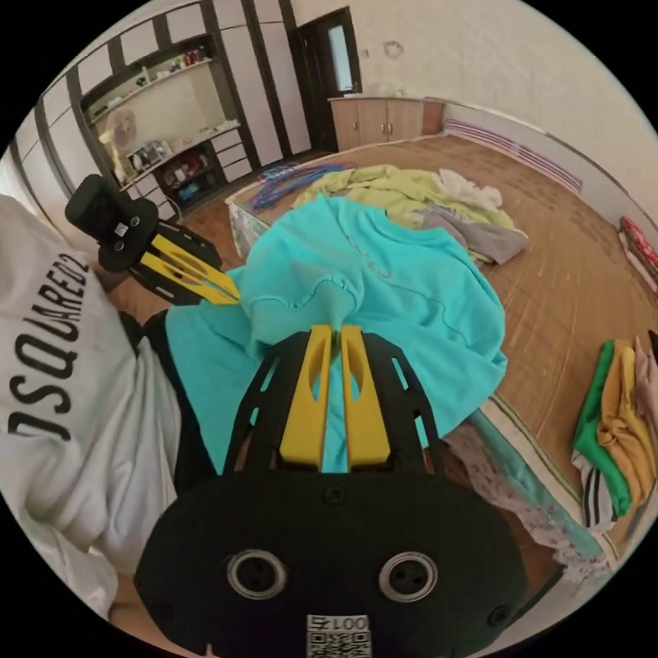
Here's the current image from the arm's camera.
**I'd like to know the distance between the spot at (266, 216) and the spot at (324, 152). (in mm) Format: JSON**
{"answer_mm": 3072}

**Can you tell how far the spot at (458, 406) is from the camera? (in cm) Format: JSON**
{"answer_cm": 26.2}

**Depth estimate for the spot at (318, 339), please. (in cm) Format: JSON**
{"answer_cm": 10.5}

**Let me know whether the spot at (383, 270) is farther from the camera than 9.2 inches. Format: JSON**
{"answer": true}

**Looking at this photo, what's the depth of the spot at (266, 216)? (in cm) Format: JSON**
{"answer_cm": 65.2}

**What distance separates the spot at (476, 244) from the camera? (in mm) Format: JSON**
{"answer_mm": 401}

